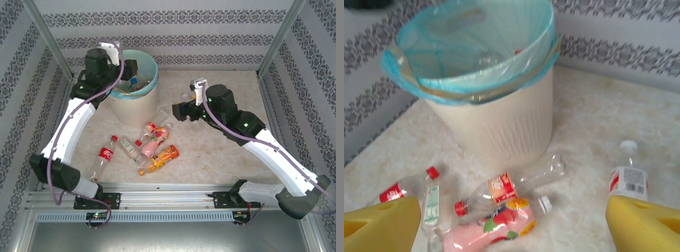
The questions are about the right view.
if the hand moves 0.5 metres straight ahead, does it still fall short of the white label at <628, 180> Nope
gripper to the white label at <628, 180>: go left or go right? Hmm, right.
